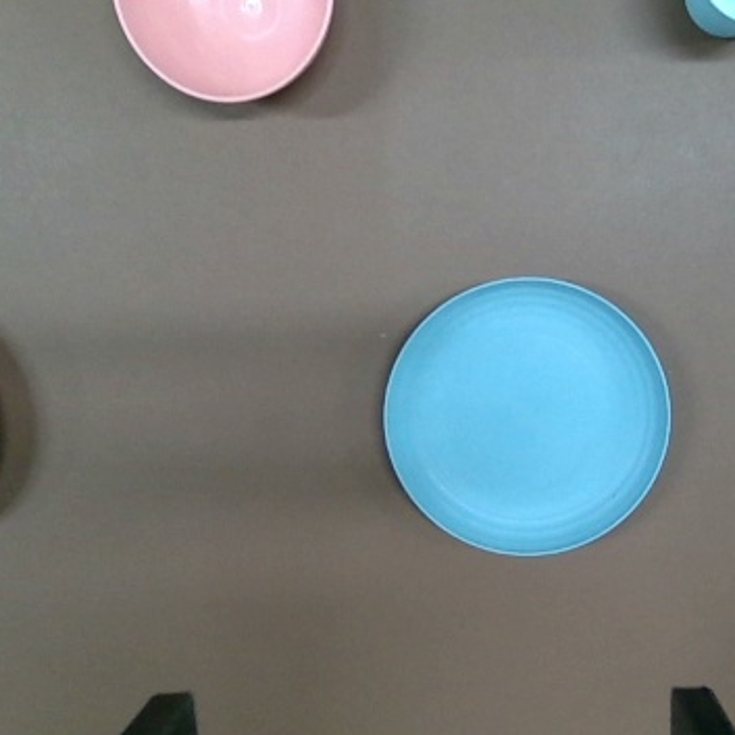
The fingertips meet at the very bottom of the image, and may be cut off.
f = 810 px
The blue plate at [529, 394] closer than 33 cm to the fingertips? No.
